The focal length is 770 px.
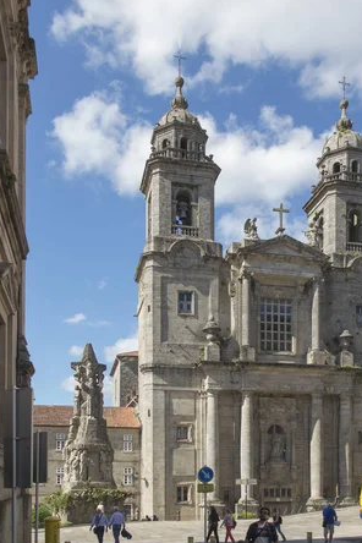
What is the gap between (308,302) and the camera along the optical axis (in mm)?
46636

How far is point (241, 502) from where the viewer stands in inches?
1644

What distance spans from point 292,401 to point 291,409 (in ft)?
1.43

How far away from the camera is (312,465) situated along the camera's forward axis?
4397cm

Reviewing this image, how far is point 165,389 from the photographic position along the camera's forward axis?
43511 millimetres

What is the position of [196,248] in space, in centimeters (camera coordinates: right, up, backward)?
(90, 133, -4542)

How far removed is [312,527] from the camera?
34497mm

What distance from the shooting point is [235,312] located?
150 ft

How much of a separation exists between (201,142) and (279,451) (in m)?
19.4

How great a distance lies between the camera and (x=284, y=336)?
46.2m

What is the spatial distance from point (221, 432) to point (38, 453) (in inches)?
1217

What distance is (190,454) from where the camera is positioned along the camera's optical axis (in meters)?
43.2

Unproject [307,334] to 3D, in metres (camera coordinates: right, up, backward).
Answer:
(7.67, -3.82, -46.38)

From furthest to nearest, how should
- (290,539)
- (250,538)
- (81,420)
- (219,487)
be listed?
(219,487) > (81,420) > (290,539) > (250,538)

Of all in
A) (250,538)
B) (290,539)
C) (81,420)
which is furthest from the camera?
(81,420)

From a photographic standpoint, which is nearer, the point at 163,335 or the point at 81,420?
the point at 81,420

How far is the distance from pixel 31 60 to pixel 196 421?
87.1ft

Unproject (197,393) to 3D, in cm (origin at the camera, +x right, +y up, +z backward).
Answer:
(95, -702, -4413)

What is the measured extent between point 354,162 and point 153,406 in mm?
21182

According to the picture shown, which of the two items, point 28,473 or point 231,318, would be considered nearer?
point 28,473

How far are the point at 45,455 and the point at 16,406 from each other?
1.78 m

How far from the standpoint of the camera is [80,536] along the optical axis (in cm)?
2932

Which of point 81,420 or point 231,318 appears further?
point 231,318
